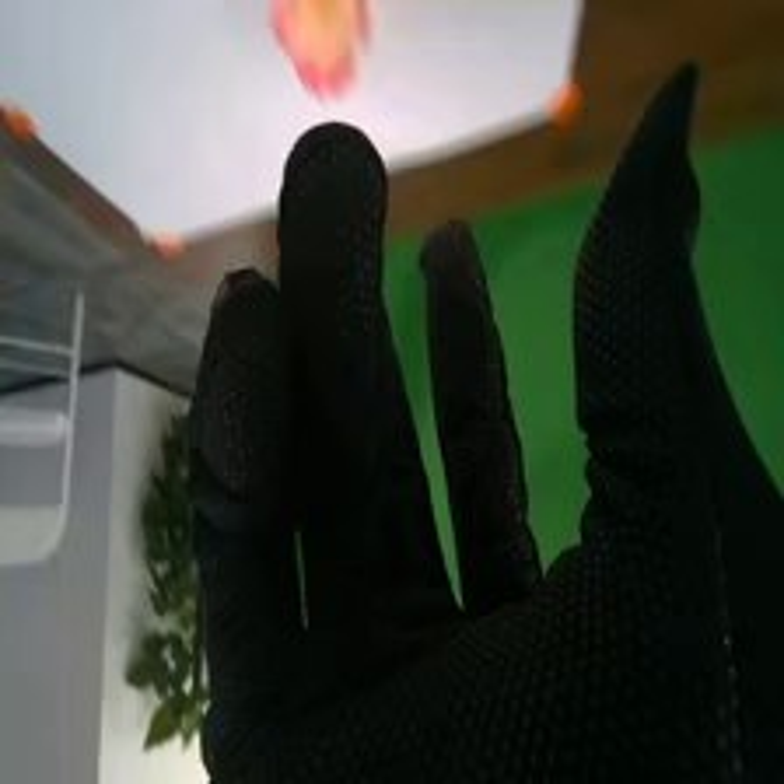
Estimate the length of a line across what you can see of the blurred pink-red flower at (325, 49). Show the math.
Physical size ≈ 3.8 cm
Endpoints: (281, 49), (365, 49)
Size in the image = 365 − 281 = 84 px
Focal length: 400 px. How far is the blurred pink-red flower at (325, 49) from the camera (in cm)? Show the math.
Depth = focal length × physical size ÷ size in the image = 400 × 3.8 ÷ 84 = 18.1 cm
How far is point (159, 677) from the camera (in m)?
2.631
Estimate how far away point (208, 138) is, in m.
0.234
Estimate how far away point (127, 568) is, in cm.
251.1
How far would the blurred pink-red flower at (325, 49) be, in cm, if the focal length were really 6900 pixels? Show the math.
Depth = focal length × physical size ÷ size in the image = 6900 × 3.8 ÷ 84 = 312.1 cm
